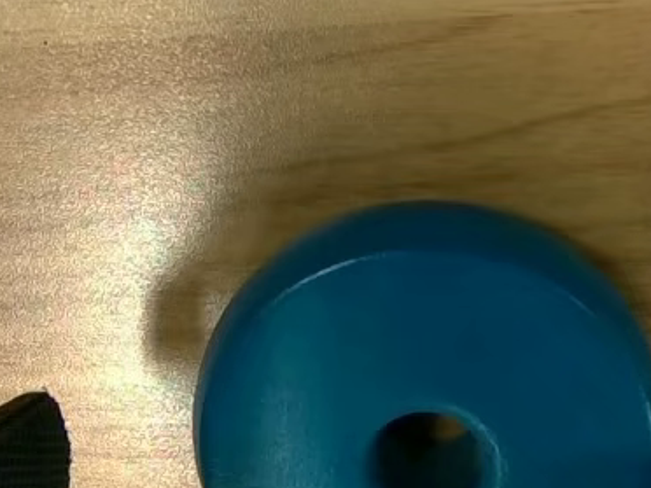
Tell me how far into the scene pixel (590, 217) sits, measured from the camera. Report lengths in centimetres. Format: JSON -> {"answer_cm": 10}
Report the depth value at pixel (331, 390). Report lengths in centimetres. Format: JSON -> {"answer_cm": 9}
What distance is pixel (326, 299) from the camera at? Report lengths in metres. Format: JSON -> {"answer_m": 0.09}
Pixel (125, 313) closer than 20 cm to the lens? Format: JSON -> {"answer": true}
